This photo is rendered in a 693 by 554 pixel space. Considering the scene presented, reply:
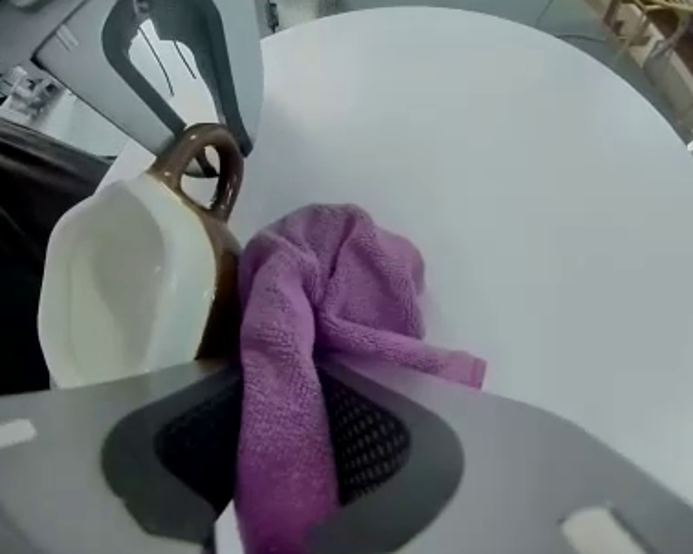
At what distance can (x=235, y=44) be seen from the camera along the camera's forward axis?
86 millimetres

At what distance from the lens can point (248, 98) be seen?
105mm

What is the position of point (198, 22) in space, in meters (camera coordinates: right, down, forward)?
(-0.063, -0.113, 0.080)

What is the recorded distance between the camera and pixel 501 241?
0.483 ft

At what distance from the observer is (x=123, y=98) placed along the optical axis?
75 millimetres

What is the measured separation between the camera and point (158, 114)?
0.089 metres

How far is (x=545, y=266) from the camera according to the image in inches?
5.61

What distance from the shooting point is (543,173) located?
0.145m

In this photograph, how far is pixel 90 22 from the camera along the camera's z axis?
4.8cm

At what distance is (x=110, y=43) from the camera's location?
0.060m
